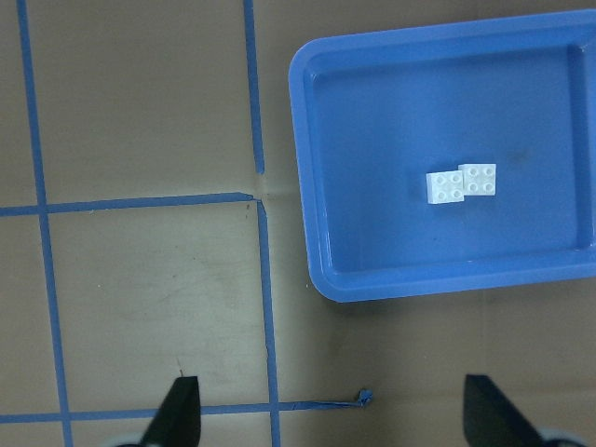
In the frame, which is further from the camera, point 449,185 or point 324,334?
point 324,334

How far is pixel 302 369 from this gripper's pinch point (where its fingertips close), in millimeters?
343

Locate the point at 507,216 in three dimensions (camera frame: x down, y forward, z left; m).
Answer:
(-0.010, 0.467, -0.223)

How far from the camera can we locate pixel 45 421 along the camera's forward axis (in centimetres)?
49.8

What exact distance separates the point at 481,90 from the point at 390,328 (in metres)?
0.273

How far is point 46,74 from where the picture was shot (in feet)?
1.515

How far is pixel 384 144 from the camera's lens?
462 millimetres

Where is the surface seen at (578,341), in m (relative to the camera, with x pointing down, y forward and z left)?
(0.129, 0.477, -0.309)

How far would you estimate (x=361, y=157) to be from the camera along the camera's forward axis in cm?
46.3

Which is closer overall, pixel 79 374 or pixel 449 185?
pixel 449 185

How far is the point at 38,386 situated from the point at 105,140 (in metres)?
0.292

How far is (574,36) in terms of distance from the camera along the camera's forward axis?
44.0 centimetres

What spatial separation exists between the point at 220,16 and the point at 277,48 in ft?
0.224

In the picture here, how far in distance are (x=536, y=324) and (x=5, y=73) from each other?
641mm

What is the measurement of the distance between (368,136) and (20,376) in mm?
477

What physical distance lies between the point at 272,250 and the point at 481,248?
0.229 m

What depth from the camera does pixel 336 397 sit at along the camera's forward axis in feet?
1.603

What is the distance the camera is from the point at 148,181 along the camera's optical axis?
1.544 ft

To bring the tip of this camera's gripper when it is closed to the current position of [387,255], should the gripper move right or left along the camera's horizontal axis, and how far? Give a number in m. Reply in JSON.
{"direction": "right", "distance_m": 0.083}

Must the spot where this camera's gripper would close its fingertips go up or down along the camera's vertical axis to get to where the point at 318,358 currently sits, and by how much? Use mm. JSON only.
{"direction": "down", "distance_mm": 93}

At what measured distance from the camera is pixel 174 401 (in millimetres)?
125

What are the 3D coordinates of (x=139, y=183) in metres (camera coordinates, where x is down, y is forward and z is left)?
(-0.045, 0.471, 0.176)

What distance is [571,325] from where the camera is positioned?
476 mm

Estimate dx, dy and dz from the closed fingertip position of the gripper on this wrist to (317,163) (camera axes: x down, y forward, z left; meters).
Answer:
(-0.124, 0.303, -0.005)
